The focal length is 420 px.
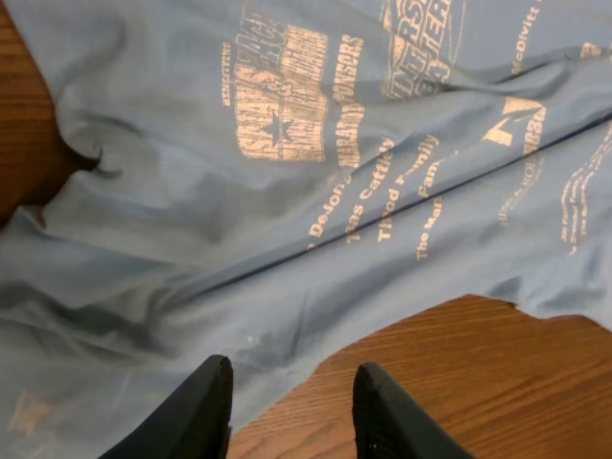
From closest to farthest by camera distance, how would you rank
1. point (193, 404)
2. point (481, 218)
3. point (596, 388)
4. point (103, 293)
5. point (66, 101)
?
point (193, 404), point (66, 101), point (103, 293), point (481, 218), point (596, 388)

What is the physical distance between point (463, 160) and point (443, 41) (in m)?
0.074

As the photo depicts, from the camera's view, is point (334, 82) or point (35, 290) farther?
point (334, 82)

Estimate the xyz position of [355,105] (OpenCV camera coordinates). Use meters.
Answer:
(0.028, -0.072, 0.242)

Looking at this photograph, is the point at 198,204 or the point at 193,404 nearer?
the point at 193,404

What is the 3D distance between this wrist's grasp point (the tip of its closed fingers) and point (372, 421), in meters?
0.024

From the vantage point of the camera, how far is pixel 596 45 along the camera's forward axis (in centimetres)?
28.8

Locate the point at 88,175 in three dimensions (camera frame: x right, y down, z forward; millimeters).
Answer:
(-109, -27, 205)

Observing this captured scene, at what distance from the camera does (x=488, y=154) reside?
0.914 ft

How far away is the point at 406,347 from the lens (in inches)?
11.40

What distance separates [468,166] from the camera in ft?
0.904

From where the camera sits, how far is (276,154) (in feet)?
0.764

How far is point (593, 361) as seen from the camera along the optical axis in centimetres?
35.5

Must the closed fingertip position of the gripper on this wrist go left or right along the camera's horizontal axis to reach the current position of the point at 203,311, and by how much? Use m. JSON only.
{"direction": "left", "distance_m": 0.056}

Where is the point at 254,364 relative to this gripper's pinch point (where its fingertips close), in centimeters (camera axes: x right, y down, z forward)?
(-2.8, 4.8, 15.6)

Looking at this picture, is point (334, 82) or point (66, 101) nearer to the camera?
point (66, 101)

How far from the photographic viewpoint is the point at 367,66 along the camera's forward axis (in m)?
0.240

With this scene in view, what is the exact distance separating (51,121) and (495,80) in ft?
0.850

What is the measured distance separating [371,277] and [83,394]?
0.592 ft

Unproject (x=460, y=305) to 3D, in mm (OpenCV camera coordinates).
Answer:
(110, 54, 297)

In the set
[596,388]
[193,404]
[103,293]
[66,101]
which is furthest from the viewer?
[596,388]

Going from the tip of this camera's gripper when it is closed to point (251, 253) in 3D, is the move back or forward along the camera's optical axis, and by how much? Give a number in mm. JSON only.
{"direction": "forward", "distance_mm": 145}

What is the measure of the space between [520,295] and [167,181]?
26.4 cm

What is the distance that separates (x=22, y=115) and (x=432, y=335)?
0.914 feet

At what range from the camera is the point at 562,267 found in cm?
32.1

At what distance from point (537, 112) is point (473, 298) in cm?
13.5

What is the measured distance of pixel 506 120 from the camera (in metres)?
0.276
